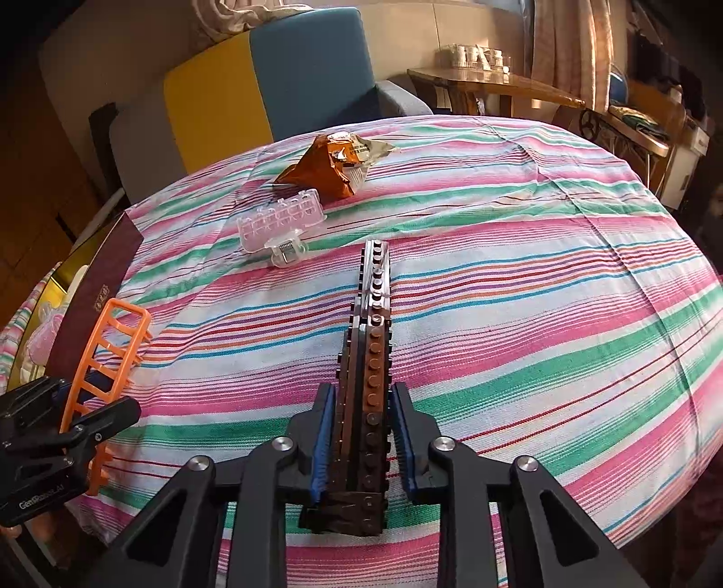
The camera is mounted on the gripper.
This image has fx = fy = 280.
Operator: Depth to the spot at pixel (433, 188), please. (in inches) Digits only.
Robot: 9.0
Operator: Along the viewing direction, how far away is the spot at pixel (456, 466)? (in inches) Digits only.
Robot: 2.6
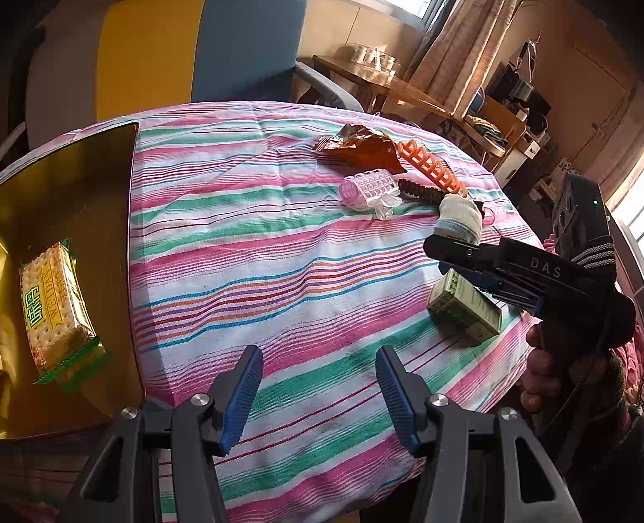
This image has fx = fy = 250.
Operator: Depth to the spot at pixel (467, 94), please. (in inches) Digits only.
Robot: 42.5
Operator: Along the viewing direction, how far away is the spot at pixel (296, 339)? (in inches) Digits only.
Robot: 6.3
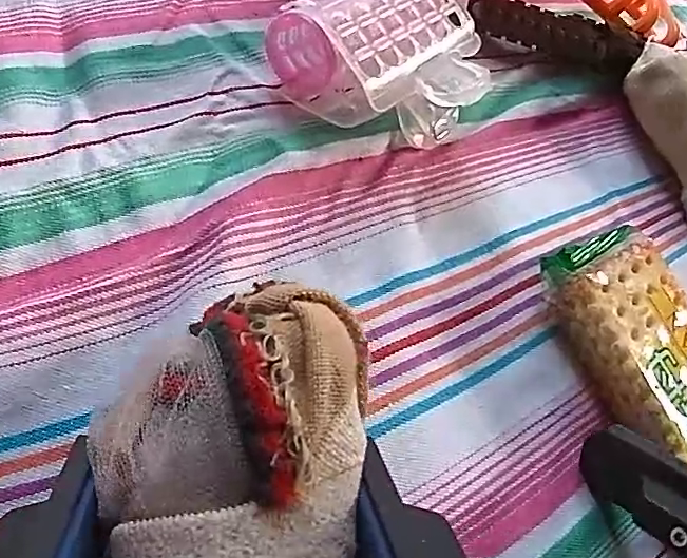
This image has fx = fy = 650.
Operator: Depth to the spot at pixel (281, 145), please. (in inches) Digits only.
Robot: 6.9
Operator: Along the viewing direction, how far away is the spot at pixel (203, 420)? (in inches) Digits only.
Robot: 3.7
